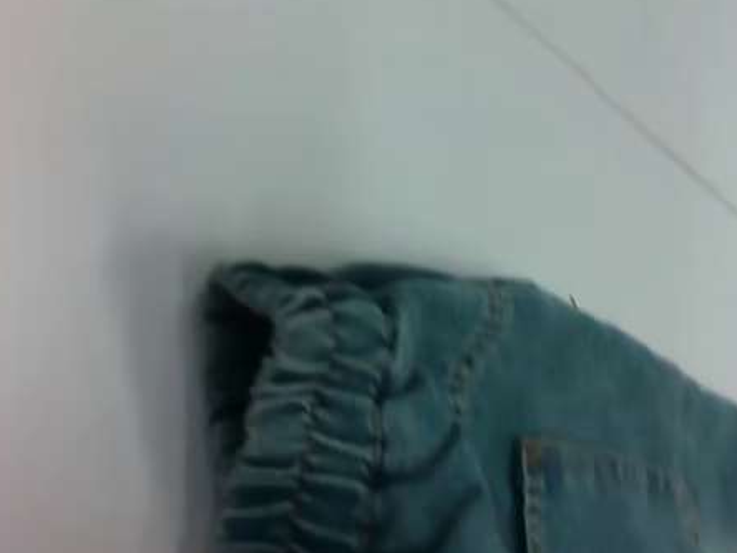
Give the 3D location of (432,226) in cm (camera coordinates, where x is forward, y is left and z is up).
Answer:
(34.9, -2.2, 1.7)

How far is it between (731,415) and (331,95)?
23.3 cm

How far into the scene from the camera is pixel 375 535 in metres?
0.26

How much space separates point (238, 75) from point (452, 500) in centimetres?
13.8

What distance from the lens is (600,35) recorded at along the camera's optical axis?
0.51 metres

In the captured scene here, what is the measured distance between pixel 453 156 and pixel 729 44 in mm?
355

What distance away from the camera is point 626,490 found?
36.9cm

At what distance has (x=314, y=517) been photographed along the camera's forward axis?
248 millimetres

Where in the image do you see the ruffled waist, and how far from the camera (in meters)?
(307,470), 0.251 meters

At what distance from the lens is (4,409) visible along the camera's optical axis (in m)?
0.21

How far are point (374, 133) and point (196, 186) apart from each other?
0.09 meters

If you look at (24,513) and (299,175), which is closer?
(24,513)

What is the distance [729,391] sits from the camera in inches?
18.95

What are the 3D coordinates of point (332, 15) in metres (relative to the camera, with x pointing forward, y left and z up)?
(0.346, 0.012, 0.089)

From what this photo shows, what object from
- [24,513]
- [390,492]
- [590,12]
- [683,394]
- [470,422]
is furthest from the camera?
[590,12]

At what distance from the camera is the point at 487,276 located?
365mm

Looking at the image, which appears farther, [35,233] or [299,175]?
[299,175]

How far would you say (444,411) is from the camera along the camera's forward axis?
0.29 m
